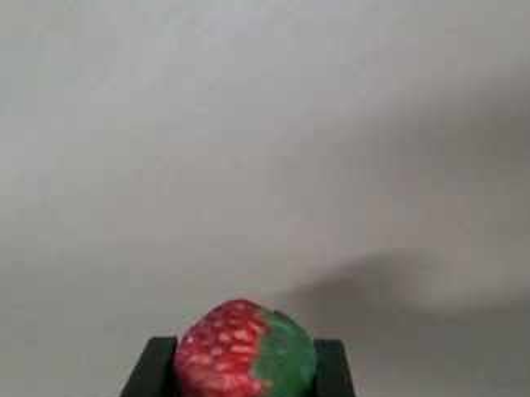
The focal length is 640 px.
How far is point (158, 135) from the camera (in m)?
0.205
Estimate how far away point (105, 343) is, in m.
0.220
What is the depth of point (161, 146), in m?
0.205
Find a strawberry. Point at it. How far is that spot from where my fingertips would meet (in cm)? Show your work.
Where the fingertips would meet: at (249, 376), depth ≈ 16.4 cm
Strawberry: at (245, 363), depth ≈ 13.1 cm
Forward = object depth − fingertip depth = 13.1 − 16.4 = -3.3 cm
Right of the fingertips ≈ 0.1 cm
Down from the fingertips ≈ -1.5 cm
Total distance = √(forward² + right² + down²) = √((-3.3)² + 0.1² + (-1.5)²) = 3.6 cm
